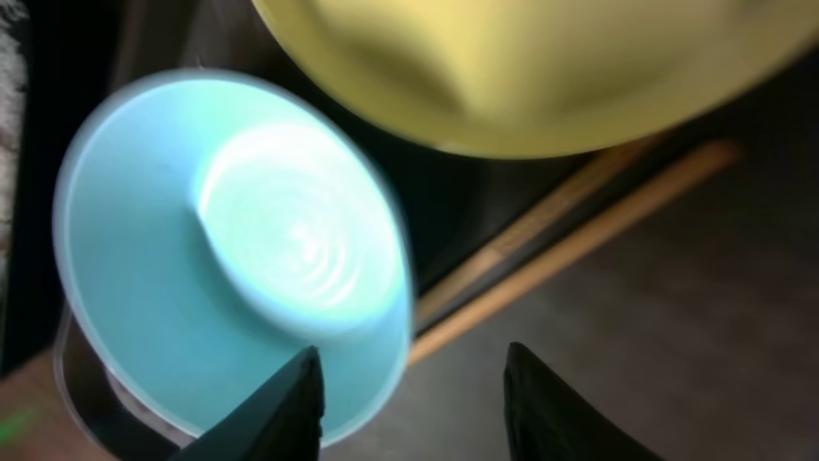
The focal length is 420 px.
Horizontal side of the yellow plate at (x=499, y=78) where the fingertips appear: left
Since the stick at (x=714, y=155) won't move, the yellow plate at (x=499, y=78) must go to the right in the image to meet it.
